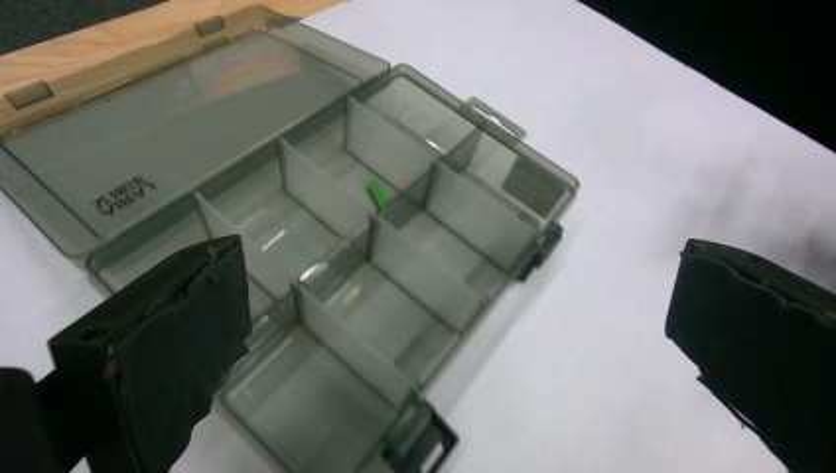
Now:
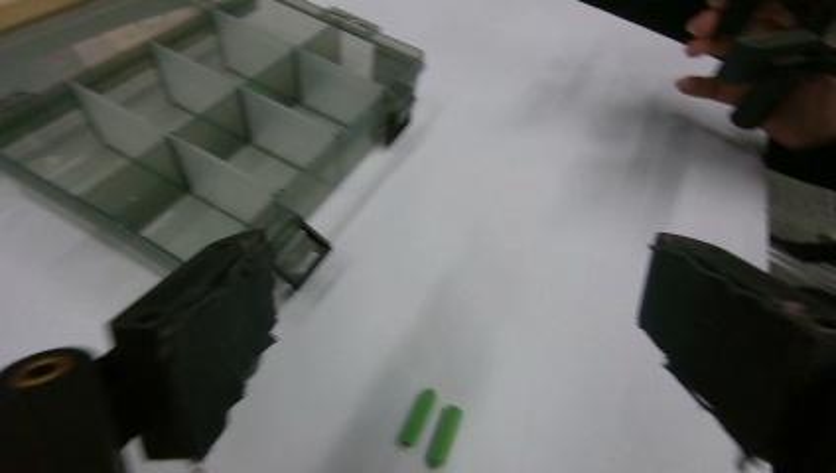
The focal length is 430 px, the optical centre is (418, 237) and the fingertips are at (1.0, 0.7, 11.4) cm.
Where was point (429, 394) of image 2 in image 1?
out of view
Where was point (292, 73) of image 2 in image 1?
[426, 185]
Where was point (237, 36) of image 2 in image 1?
[369, 129]
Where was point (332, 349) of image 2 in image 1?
out of view
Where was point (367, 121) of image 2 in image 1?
[515, 267]
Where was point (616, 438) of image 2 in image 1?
out of view
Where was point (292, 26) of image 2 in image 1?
[429, 119]
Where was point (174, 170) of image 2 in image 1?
[291, 305]
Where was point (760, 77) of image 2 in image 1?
out of view
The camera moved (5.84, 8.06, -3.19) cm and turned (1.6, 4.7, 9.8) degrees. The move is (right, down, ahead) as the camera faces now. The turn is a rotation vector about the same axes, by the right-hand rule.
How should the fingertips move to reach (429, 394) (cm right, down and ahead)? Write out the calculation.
Same point in image 1: out of view, so can't triangulate
Depth ≈ 19.0 cm
Right of the camera = (x - centre x) * depth / focal length = (429 - 418) * 19.0 / 430 = 0.5 cm
Down from the camera = (y - centre y) * depth / focal length = (394 - 237) * 19.0 / 430 = 6.9 cm
Offset = (right, down, depth) - fingertips = (0.5, 6.9, 19.0) - (1.0, 0.7, 11.4) = (-0.5, 6.2, 7.6) cm
Between the fingers? no
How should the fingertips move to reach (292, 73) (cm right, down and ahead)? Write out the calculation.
Same point in image 1: (426, 185)
Lens distortion: small
Without the rotation = (426, 185) rotated by (-1.6, -4.7, -9.8) degrees = (383, 199)
Shift in y = 199 - 73 = 126 px
Pixels from centre = 199 - 237 = -38 px
Depth = (focal length * move down - pixels from centre * move ahead) / shift = (430 * 8.06 - (-38) * (-3.19)) / 126 = (3465.8 - 121.22) / 126 = 3344.58 / 126 = 26.5 cm
Right of the camera = (x - centre x) * depth / focal length = (292 - 418) * 26.5 / 430 = -7.8 cm
Down from the camera = (y - centre y) * depth / focal length = (73 - 237) * 26.5 / 430 = -10.1 cm
Offset = (right, down, depth) - fingertips = (-7.8, -10.1, 26.5) - (1.0, 0.7, 11.4) = (-8.8, -10.8, 15.1) cm
Between the fingers? no
